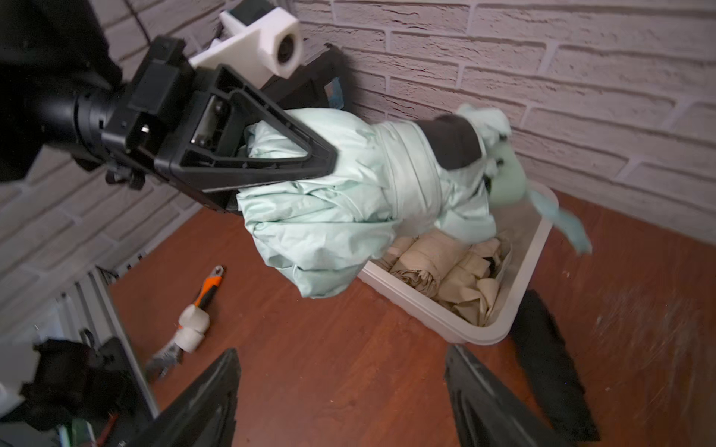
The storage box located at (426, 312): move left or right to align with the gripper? left
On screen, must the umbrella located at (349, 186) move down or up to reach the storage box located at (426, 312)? down
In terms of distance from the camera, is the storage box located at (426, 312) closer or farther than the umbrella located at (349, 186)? farther
